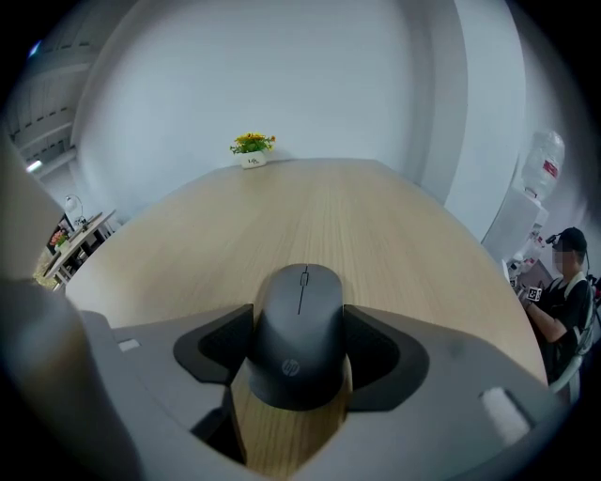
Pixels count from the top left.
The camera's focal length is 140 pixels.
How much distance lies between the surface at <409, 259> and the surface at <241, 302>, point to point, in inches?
approx. 7.1 in
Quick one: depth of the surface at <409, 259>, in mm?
approx. 137 mm
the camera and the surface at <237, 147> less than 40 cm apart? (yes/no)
no
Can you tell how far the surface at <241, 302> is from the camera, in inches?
approx. 4.6 in
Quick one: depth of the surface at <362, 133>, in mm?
approx. 600 mm
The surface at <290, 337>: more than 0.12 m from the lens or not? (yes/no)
no
